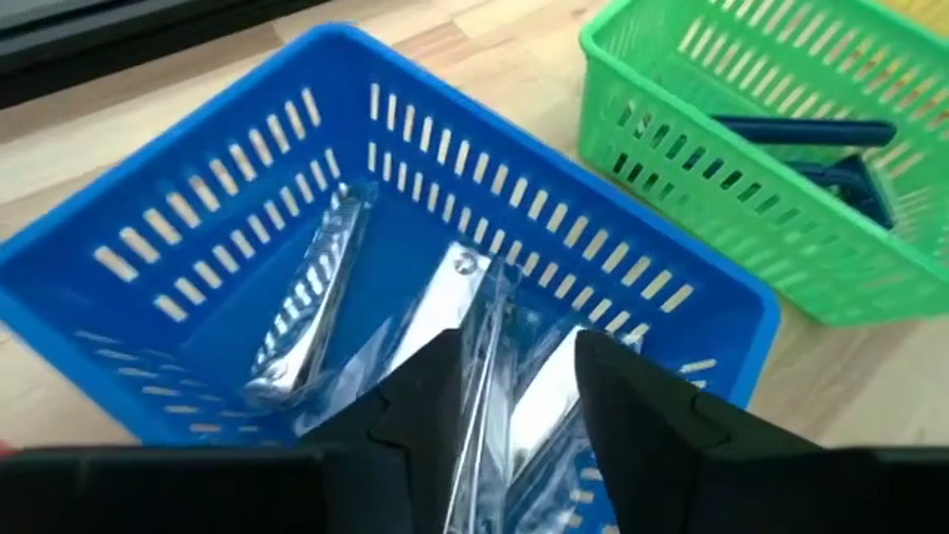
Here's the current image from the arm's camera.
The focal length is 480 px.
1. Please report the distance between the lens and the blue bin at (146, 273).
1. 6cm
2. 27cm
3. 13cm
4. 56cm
3. 13cm
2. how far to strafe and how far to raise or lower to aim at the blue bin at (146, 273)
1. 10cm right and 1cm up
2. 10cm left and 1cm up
2. 10cm left and 1cm up
